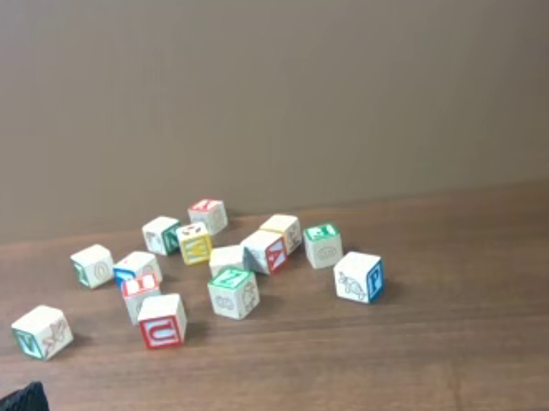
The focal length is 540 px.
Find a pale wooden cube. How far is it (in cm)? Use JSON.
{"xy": [42, 328], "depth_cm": 43.3}
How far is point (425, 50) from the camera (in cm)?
56.6
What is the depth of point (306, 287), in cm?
48.5
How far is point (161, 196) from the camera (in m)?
0.650
